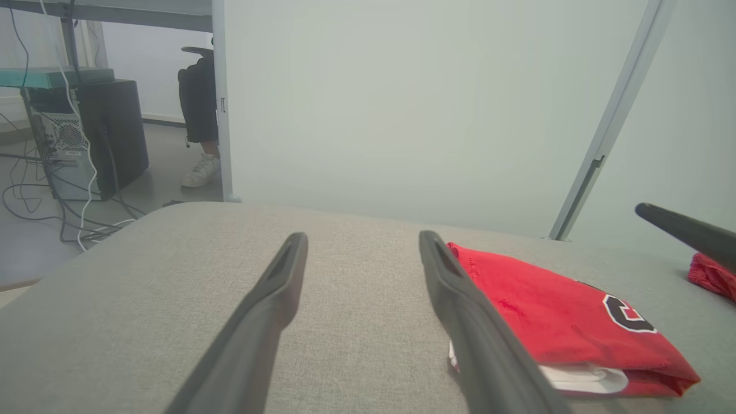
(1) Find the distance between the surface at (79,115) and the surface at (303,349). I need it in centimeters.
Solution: That's roughly 137.6 cm.
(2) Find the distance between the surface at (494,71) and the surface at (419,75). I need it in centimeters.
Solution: That's roughly 18.1 cm.
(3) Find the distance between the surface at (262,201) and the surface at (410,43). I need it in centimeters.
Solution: That's roughly 57.0 cm.
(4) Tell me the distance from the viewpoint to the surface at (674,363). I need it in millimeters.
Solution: The surface at (674,363) sits about 228 mm away.
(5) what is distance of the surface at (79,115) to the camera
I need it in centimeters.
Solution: It's roughly 100.3 cm from the lens.
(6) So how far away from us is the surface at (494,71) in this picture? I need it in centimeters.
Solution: Close to 67.0 cm.
